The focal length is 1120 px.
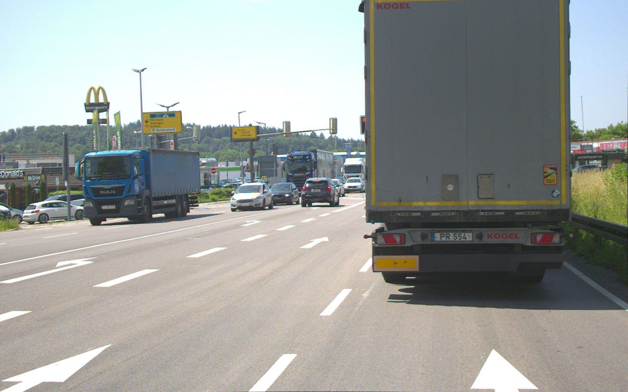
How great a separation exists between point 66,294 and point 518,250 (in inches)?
241

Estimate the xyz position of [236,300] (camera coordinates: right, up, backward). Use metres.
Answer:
(-0.99, -1.41, -14.68)

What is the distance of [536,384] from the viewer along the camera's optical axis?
331 inches

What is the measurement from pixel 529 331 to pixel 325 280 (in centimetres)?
626

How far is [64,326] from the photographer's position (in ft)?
39.5

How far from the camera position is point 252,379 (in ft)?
28.4

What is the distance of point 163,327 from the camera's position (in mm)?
11885

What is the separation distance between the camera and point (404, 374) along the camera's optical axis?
349 inches

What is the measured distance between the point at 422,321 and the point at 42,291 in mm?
6092

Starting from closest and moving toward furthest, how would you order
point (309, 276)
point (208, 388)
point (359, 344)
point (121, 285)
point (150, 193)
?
point (208, 388) → point (359, 344) → point (121, 285) → point (309, 276) → point (150, 193)

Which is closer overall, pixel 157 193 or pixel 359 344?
pixel 359 344

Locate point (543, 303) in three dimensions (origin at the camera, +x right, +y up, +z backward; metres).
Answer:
(2.87, -1.38, -13.92)

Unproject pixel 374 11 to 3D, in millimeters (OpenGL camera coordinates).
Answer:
(749, 2164, -13475)

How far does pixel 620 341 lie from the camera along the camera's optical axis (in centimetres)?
1067

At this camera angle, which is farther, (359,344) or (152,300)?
(152,300)

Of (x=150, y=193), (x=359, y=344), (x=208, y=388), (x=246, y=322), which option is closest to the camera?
(x=208, y=388)

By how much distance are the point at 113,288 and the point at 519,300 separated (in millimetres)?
5858

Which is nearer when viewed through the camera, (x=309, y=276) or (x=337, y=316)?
(x=337, y=316)

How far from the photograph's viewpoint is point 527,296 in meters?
14.3

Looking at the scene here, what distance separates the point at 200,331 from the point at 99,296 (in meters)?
3.93

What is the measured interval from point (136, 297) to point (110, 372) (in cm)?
598

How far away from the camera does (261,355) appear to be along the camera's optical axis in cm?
997

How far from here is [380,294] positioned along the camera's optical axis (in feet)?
50.0
